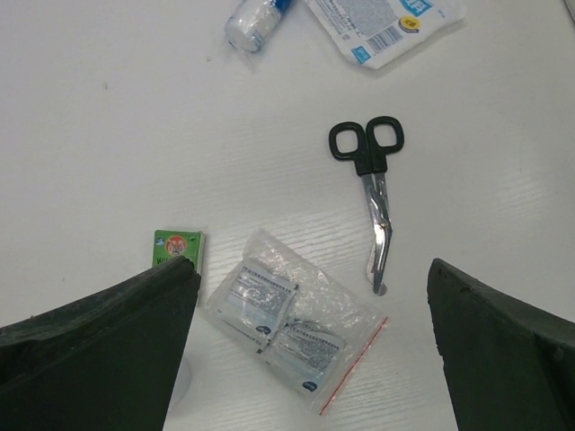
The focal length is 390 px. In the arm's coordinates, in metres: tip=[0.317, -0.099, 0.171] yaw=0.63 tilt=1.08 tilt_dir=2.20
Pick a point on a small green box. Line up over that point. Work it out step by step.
Small green box: at (172, 242)
Where the gripper would land: (317, 278)
Gap right in the picture ≈ -0.109 m
Gap up in the picture ≈ 0.026 m
Picture right, in the arm's axes = (cos(yaw), sin(yaw)) = (cos(0.63), sin(0.63)) = (0.808, 0.589)
Picture up, in the arm's axes = (-sin(yaw), cos(yaw)) = (-0.589, 0.808)
Move = gap right · picture right + gap up · picture up = -0.109 · (0.808, 0.589) + 0.026 · (-0.589, 0.808) = (-0.103, -0.043) m
New position = tip + move = (0.317, -0.099) + (-0.103, -0.043) = (0.214, -0.142) m
Distance to move = √((-0.103)² + (-0.043)²) = 0.112 m
Lined up before the move (within 0.02 m)? 0.112 ≥ 0.02, so no
